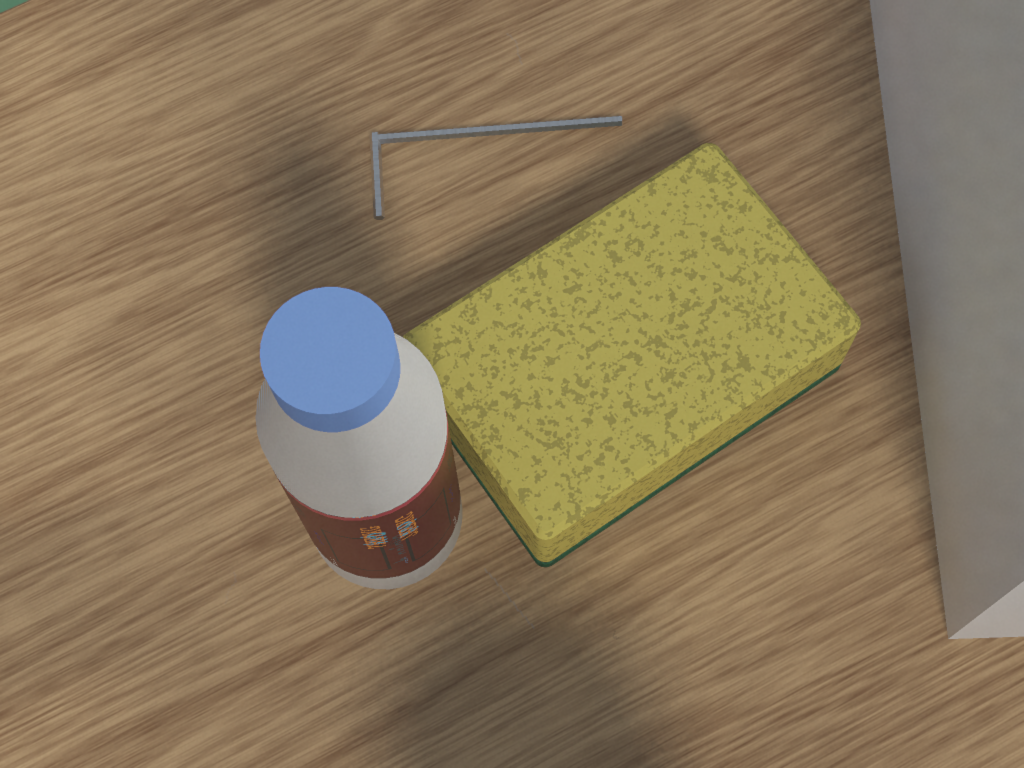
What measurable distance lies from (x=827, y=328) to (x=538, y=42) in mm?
150

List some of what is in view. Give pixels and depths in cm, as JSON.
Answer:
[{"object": "hex key", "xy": [465, 133], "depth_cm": 52.3}]

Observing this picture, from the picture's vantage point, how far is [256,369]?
500 mm

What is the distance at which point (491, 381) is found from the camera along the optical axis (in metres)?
0.458

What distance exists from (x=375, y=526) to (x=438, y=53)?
19.7cm

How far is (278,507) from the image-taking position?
0.485m

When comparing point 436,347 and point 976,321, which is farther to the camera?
point 436,347

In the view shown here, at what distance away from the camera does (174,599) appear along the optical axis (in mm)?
476

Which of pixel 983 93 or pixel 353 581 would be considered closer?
pixel 983 93

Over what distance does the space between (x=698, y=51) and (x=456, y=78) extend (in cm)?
8.2

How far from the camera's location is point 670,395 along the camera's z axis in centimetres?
45.6

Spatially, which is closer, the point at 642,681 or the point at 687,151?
the point at 642,681

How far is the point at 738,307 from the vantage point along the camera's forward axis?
464 millimetres

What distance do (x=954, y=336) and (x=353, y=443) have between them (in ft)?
0.602

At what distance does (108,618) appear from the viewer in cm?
47.4

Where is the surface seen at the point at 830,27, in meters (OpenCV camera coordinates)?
(0.107, -0.120, 0.538)

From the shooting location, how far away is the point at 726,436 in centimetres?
47.4

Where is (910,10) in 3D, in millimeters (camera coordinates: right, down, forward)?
(122, -114, 486)
